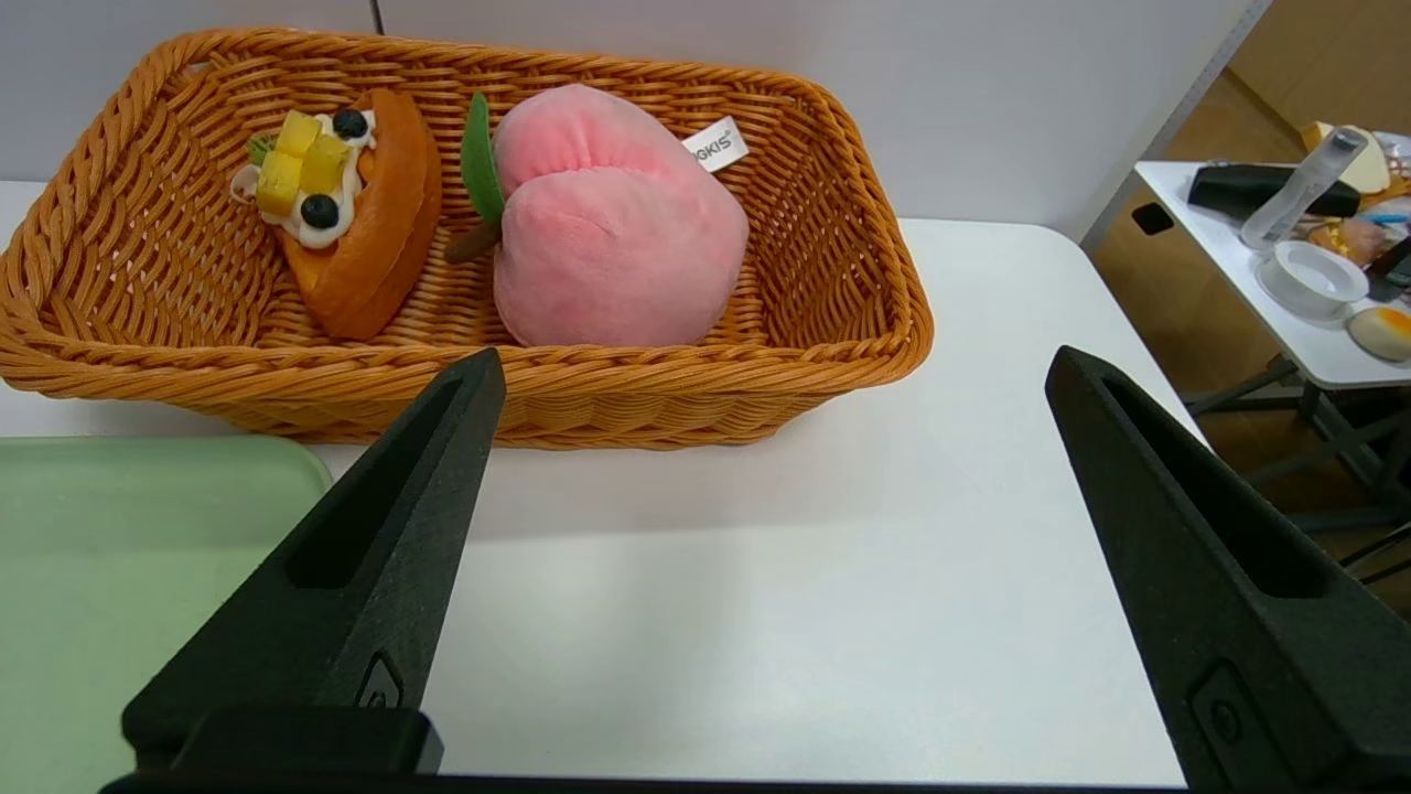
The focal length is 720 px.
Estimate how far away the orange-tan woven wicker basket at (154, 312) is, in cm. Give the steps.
Real size ≈ 29.5 cm
Opposite edges: (28, 214), (917, 280)
Size in pixels = √((917 − 28)² + (280 − 214)²) = 891 px
Depth = focal length × real size / size in pixels = 720 × 29.5 / 891 = 23.8 cm
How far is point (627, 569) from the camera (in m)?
0.28
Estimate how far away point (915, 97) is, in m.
0.38
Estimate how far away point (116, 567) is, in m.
0.25
